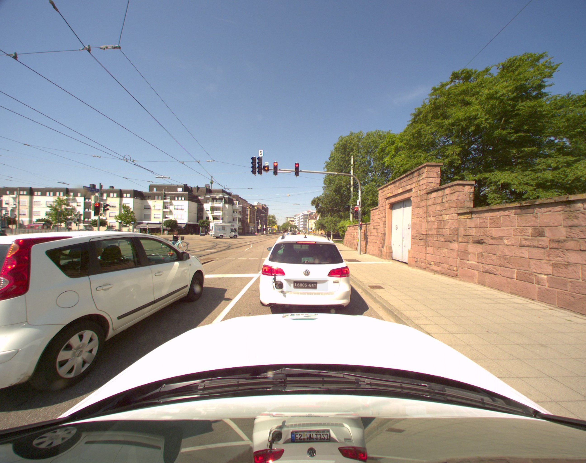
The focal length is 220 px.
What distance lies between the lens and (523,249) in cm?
455

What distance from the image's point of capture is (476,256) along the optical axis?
5.72 meters

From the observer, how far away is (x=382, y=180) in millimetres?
23385

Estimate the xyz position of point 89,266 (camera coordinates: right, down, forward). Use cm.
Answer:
(-231, 40, 244)

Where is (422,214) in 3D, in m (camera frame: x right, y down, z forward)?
(4.64, -0.59, 8.10)

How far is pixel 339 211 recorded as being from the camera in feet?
108

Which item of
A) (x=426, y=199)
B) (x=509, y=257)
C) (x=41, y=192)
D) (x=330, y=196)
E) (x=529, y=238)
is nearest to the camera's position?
(x=529, y=238)

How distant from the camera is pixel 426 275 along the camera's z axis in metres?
6.89

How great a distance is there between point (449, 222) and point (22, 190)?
98736 mm

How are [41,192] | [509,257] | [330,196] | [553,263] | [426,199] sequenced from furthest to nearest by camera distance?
[41,192] → [330,196] → [426,199] → [509,257] → [553,263]

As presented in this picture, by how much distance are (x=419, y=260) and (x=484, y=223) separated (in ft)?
9.90

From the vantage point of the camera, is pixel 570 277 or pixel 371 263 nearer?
pixel 570 277

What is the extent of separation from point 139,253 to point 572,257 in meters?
7.07

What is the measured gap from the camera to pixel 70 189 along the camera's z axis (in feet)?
203

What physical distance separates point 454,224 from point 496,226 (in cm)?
133

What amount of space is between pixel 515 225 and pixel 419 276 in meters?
2.76

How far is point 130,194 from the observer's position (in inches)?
2430

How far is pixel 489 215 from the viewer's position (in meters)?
5.34

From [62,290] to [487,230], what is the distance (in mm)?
7720

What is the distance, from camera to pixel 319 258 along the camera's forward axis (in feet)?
12.7

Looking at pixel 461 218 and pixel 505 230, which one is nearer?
pixel 505 230

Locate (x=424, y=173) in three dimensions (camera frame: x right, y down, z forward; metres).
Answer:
(4.66, -2.07, 8.05)

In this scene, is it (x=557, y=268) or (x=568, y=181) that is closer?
(x=557, y=268)
